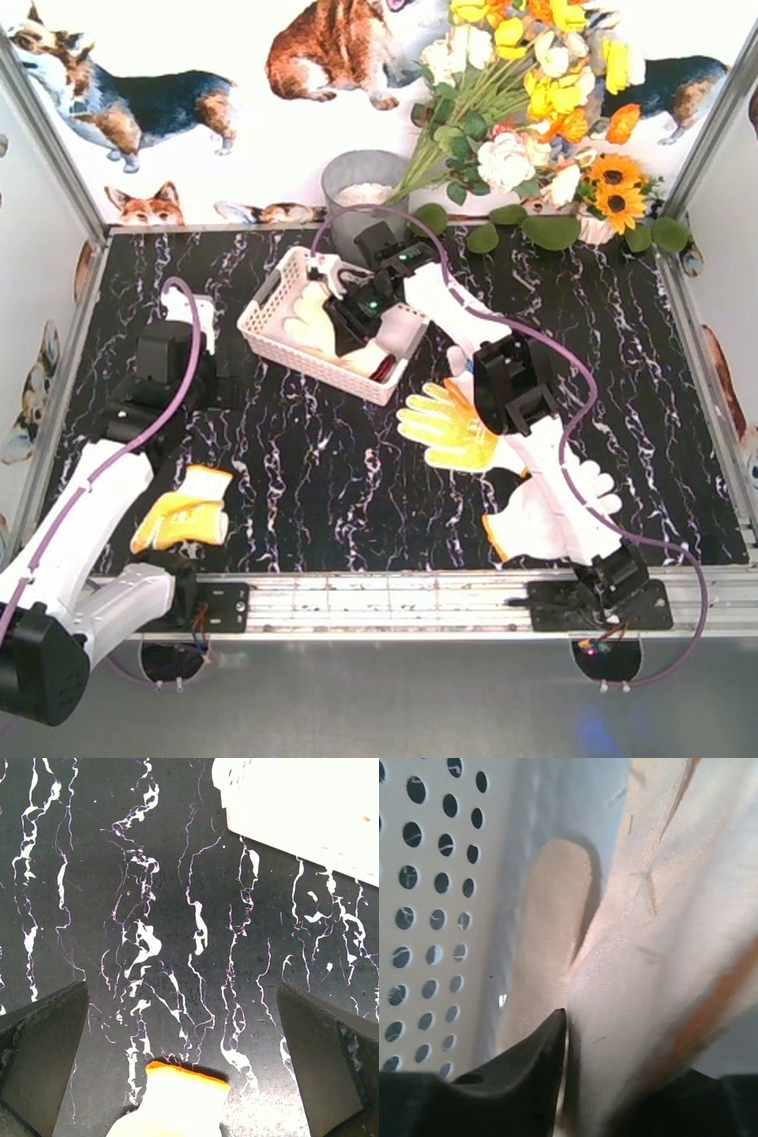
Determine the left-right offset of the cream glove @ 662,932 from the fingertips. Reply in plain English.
Just about 0.029 meters right.
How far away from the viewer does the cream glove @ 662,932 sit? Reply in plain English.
The depth is 0.129 meters.
